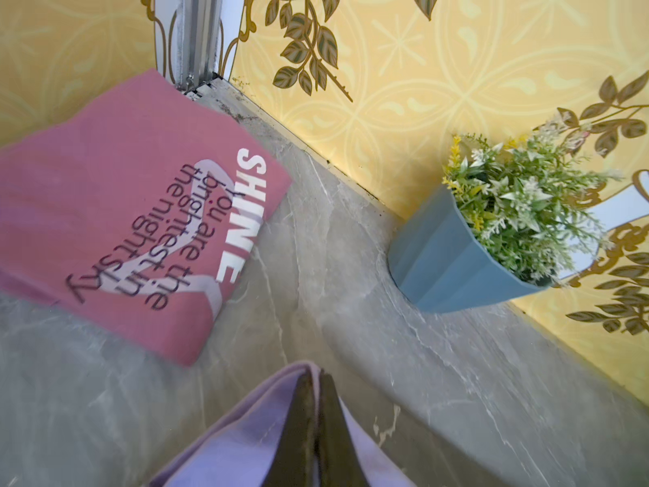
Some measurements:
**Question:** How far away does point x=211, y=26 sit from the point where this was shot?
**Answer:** 34.8 centimeters

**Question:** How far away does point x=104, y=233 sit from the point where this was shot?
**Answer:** 19.5 centimeters

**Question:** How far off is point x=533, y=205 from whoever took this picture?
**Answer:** 24.1 centimeters

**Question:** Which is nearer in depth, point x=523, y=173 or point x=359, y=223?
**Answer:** point x=523, y=173

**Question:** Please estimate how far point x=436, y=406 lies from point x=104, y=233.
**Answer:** 33.9 centimeters

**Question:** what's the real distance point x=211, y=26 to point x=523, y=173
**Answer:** 40.3 centimeters

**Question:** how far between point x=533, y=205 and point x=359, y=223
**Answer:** 18.4 centimeters

